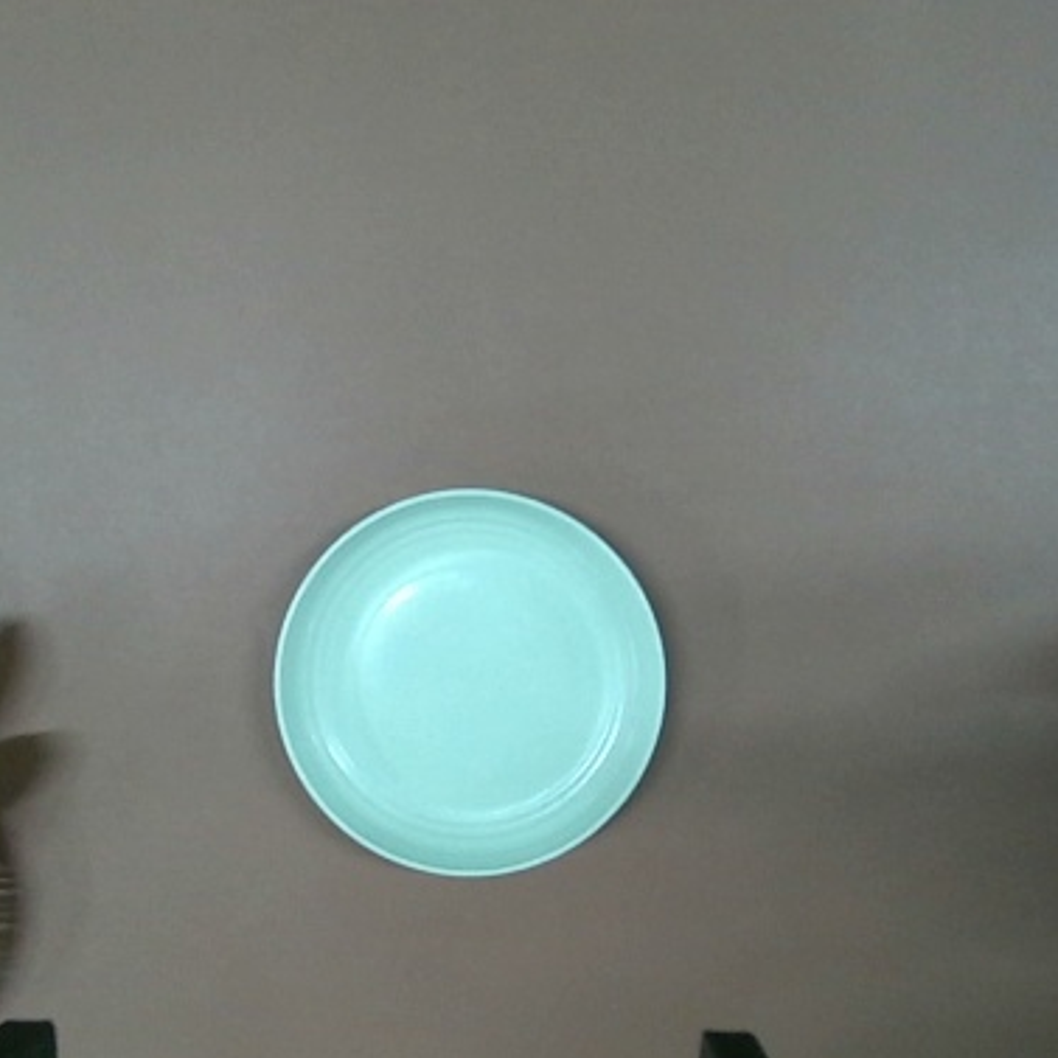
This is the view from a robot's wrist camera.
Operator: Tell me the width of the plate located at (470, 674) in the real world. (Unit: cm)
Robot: 19.7 cm
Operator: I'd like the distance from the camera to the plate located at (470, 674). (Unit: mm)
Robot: 570 mm
